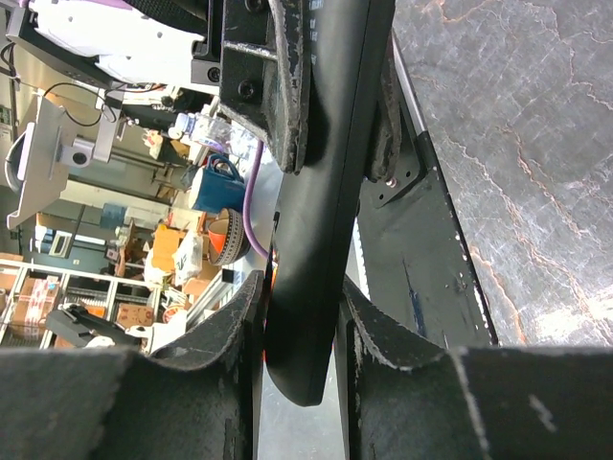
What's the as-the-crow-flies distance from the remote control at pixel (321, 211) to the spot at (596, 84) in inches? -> approximately 10 inches
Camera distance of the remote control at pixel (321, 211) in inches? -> approximately 4 inches
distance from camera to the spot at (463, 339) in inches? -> approximately 11 inches
